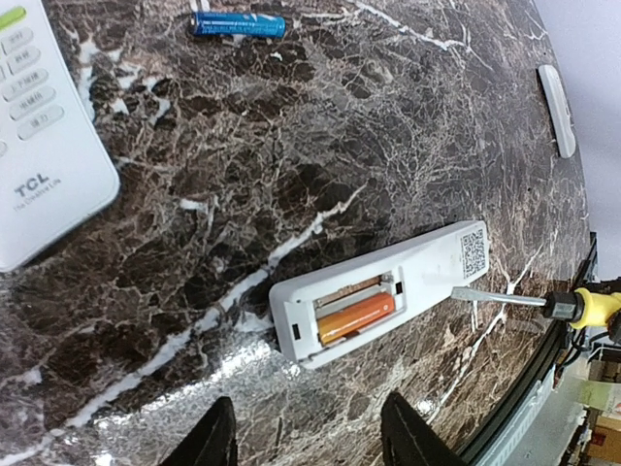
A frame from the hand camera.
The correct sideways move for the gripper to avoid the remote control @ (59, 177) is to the right.
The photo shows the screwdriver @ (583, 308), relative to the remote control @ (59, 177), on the right.
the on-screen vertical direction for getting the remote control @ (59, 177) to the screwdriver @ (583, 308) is down
